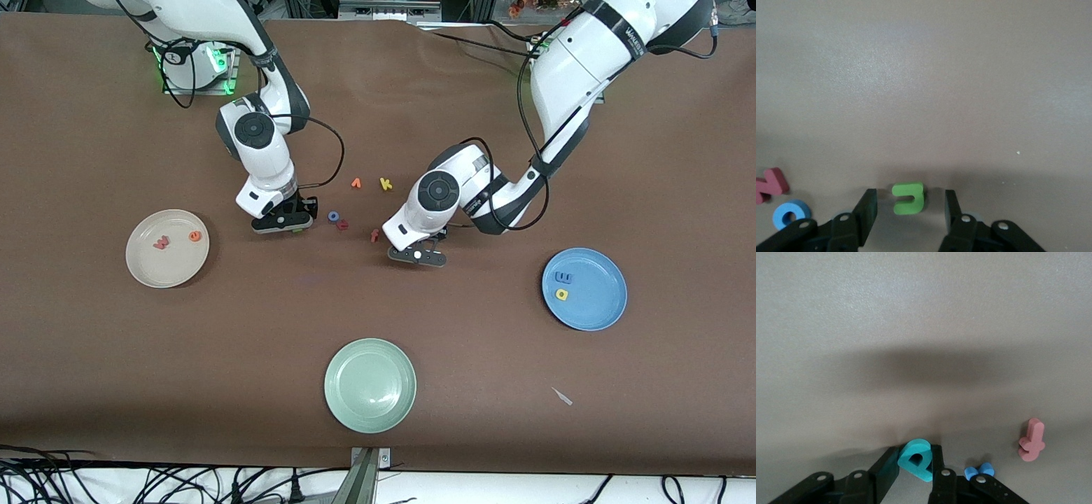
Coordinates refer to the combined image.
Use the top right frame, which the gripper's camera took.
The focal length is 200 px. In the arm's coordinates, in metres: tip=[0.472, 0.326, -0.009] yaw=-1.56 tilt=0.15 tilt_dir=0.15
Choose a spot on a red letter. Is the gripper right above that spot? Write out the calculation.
Red letter: pixel (769, 183)
Where the gripper would land: (911, 200)
Gap right in the image: about -0.110 m
Gap up in the image: about 0.017 m
Image right, in the arm's axes = (cos(yaw), sin(yaw)) = (cos(-1.56), sin(-1.56)) = (0.011, -1.000)
Image up, in the arm's axes = (-sin(yaw), cos(yaw)) = (1.000, 0.011)
Move = gap right * image right + gap up * image up = -0.110 * (0.011, -1.000) + 0.017 * (1.000, 0.011) = (0.016, 0.110) m
Target = tip + move = (0.472, 0.326) + (0.016, 0.110) = (0.488, 0.436) m
Length of the move = sqrt(0.016^2 + 0.110^2) = 0.111 m
Lined up (within 0.02 m)? 0.111 >= 0.02, so no
